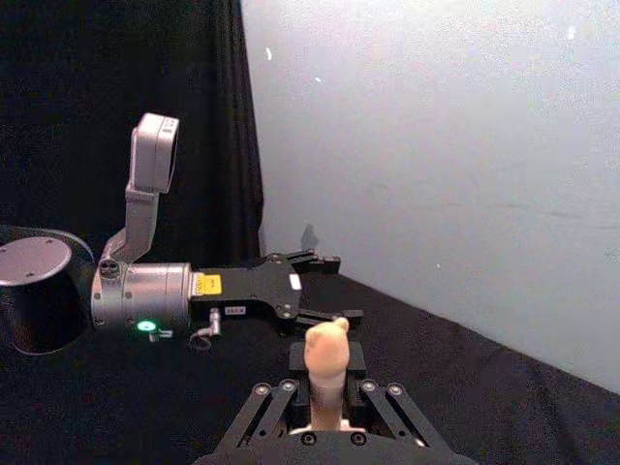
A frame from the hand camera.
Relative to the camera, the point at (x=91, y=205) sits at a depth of 0.836 metres.
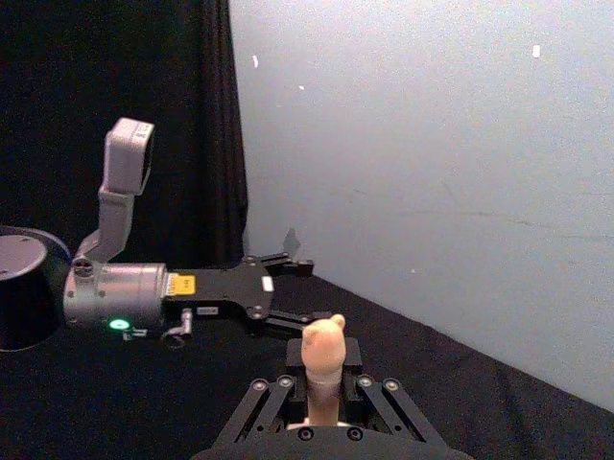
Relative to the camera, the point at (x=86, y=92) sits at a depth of 0.800 metres.
